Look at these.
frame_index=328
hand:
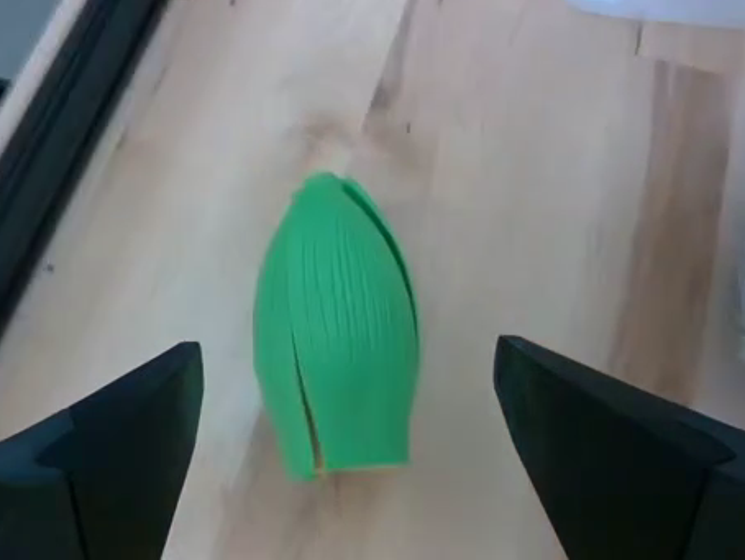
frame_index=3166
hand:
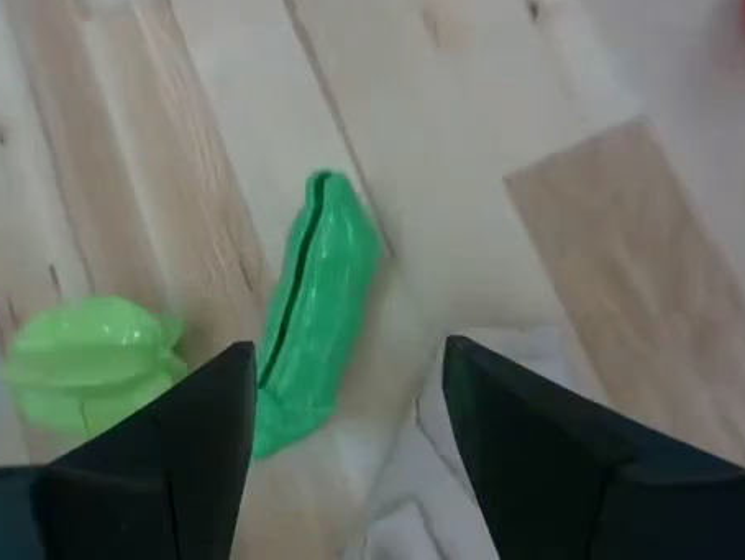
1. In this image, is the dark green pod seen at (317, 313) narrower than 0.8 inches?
Nope.
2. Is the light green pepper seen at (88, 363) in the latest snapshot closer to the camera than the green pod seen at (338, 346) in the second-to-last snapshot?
Nope.
